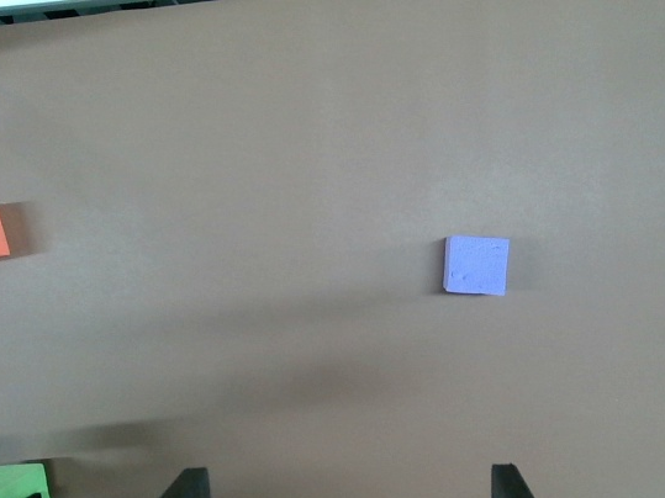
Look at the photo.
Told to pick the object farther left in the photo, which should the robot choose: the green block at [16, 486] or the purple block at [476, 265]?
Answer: the green block
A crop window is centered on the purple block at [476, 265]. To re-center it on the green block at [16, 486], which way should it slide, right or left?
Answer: left
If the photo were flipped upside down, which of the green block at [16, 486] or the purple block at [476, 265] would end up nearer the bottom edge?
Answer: the purple block
